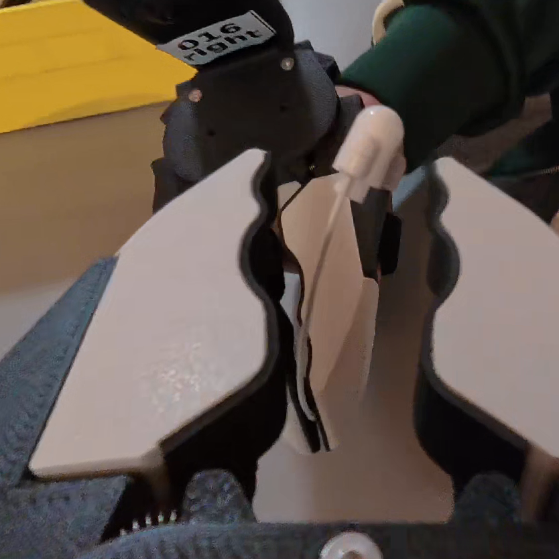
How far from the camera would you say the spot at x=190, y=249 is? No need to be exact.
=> I'd say 4 in.
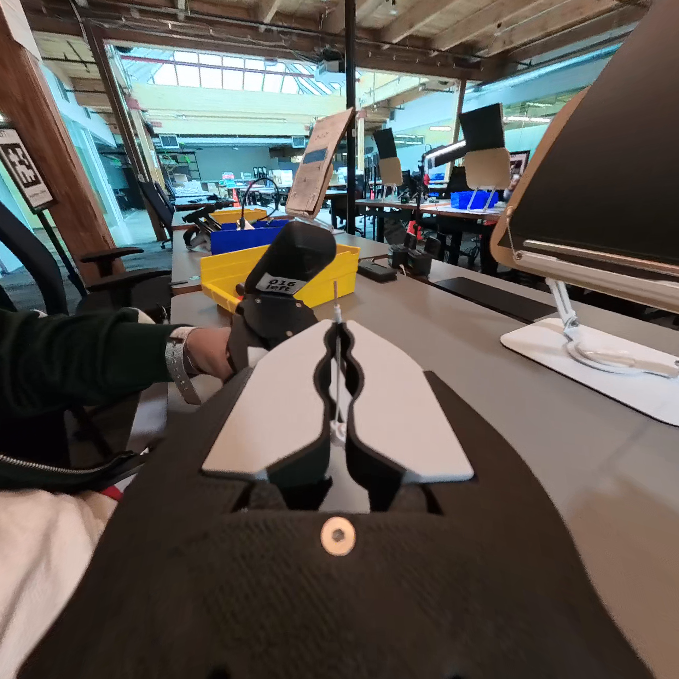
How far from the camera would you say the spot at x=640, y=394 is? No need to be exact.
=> I'd say 13 in.
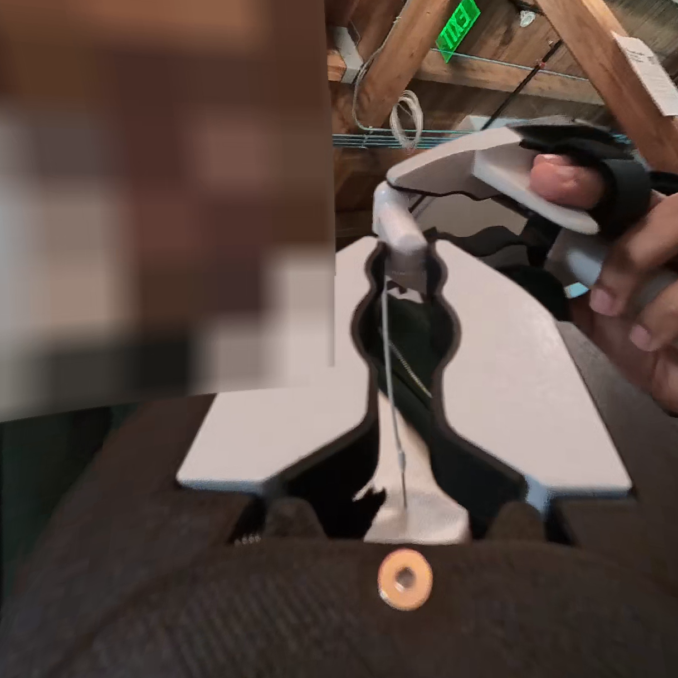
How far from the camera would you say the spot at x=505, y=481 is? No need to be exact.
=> I'd say 3 in.
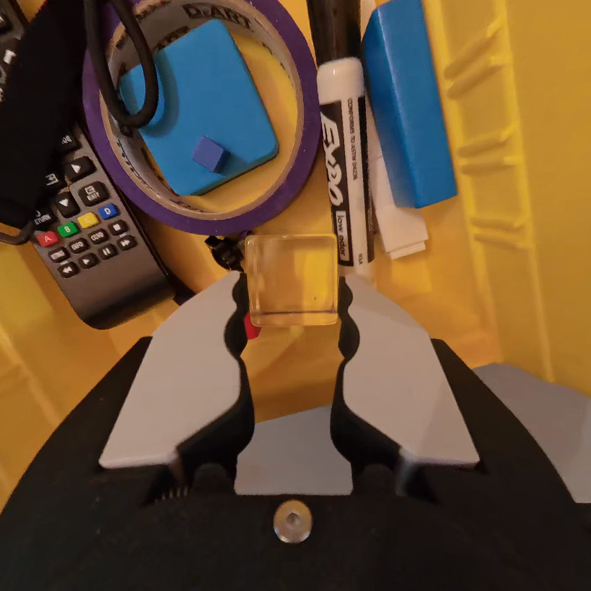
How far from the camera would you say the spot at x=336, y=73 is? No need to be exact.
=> I'd say 4 in.
